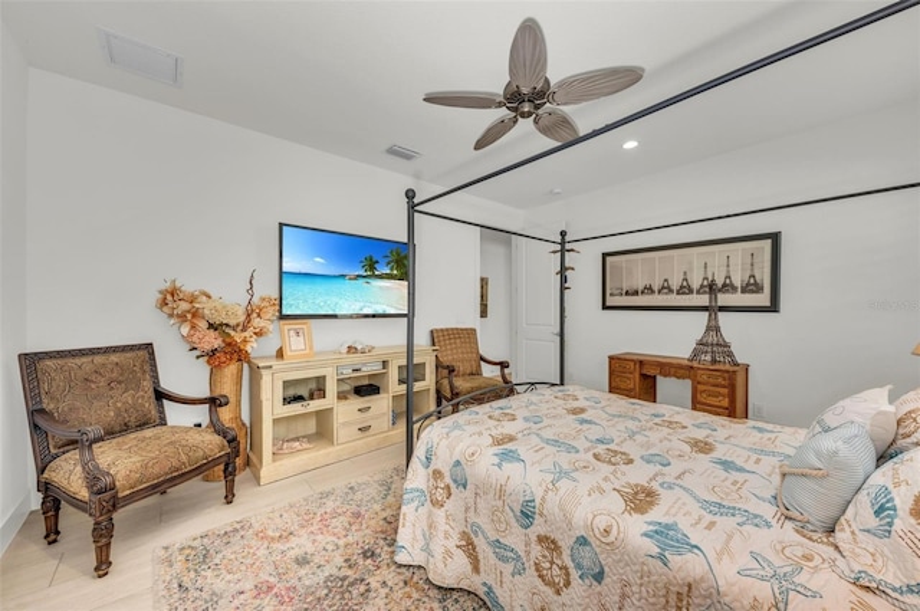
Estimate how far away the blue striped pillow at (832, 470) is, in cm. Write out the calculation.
Opposite edges: (860, 423), (792, 520)
Physical size: about 33.1 cm
Size in the image = sqrt((860 - 792)^2 + (520 - 423)^2) = 118 px
Focal length: about 360 px
Depth = focal length * physical size / size in the image = 360 * 33.1 / 118 = 101.0 cm
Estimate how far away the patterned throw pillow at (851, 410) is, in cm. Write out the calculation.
Opposite edges: (808, 429), (896, 429)
Physical size: about 28.7 cm
Size in the image = 896 - 808 = 88 px
Depth = focal length * physical size / size in the image = 360 * 28.7 / 88 = 117.4 cm
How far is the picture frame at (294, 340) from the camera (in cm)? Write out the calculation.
Opposite edges: (296, 320), (296, 359)
Physical size: about 32.0 cm
Size in the image = 359 - 320 = 39 px
Depth = focal length * physical size / size in the image = 360 * 32.0 / 39 = 295.4 cm
